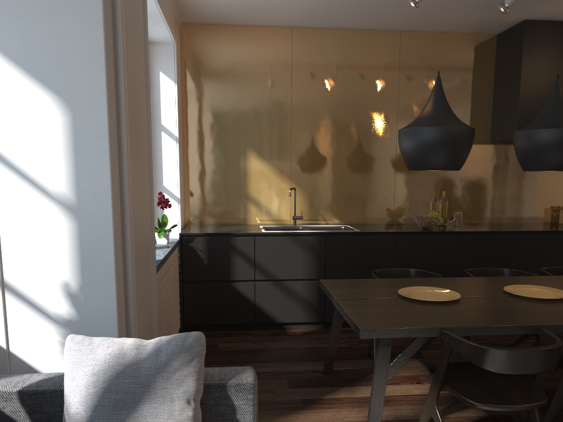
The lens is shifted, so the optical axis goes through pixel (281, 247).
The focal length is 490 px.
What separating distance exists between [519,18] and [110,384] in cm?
465

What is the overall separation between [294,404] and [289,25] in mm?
3473

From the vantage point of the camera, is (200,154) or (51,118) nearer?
(51,118)

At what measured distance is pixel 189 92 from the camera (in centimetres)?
466

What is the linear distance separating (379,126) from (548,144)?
238 cm

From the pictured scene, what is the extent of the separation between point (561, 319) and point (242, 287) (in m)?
2.54

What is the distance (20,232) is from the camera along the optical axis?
1966 millimetres

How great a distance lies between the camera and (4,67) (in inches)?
73.7

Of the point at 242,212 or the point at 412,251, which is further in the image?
the point at 242,212

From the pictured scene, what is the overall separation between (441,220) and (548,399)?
1.94 metres

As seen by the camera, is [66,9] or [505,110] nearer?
[66,9]

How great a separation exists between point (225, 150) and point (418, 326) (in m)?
3.06

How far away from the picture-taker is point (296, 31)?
184 inches

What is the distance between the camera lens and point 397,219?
5039mm

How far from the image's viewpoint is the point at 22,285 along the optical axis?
2.00 m

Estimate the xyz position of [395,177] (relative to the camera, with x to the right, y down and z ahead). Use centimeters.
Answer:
(116, -71, 497)

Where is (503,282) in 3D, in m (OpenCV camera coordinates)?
(1.49, 0.23, 3.26)

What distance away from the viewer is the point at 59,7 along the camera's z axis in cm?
186

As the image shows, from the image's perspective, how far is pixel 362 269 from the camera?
14.3 feet

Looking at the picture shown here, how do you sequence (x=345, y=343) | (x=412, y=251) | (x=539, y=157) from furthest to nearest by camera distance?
(x=412, y=251) > (x=345, y=343) > (x=539, y=157)

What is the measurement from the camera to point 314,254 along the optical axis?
4291mm

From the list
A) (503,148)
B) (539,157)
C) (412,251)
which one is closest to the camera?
(539,157)

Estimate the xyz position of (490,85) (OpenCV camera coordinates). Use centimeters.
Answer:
(212, -164, 493)
